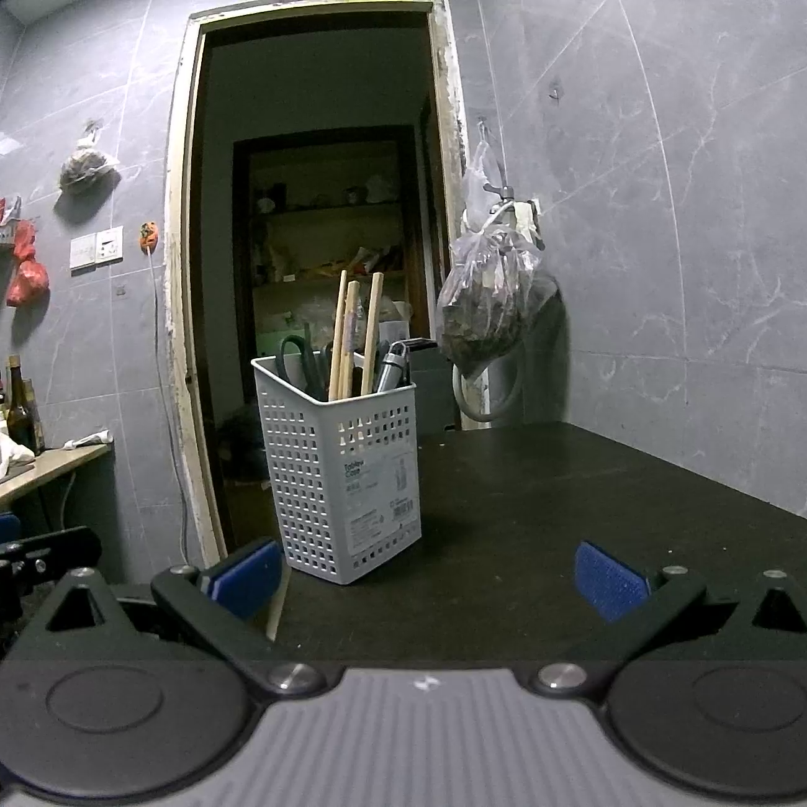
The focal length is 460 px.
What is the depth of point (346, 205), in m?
2.155
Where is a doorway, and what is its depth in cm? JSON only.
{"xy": [316, 158], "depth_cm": 211.5}
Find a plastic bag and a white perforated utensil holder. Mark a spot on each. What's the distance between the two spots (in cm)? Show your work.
Plastic bag: pixel (85, 166), depth ≈ 78.1 cm
White perforated utensil holder: pixel (341, 460), depth ≈ 32.5 cm
Gap across the image ≈ 106.7 cm
Depth gap = 78.1 − 32.5 = 45.6 cm
Straight-line distance = √(gap across the image² + depth gap²) = √(106.7² + 45.6²) = 116.0 cm
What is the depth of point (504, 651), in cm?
24.7
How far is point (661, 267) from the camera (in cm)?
54.3
